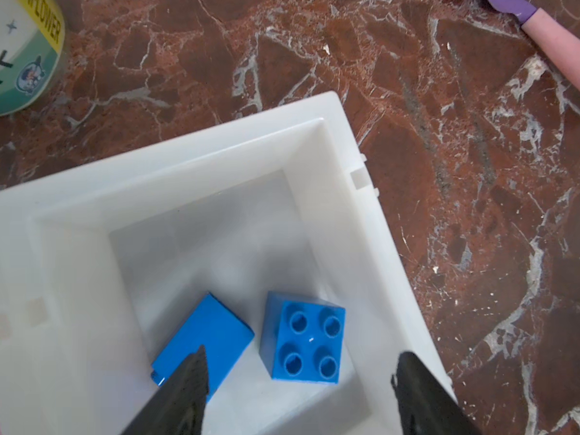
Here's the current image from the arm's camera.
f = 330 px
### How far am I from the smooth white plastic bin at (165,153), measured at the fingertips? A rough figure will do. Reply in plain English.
I'd put it at 8 centimetres.

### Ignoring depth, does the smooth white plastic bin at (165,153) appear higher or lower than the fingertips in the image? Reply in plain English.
The smooth white plastic bin at (165,153) is higher in the image.

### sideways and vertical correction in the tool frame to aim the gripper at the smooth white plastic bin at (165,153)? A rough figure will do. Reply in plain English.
The gripper should go 5 centimetres left and 5 centimetres up.

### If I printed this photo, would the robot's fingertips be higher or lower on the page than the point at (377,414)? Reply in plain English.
In the photo, the robot's fingertips appear higher than the point at (377,414).

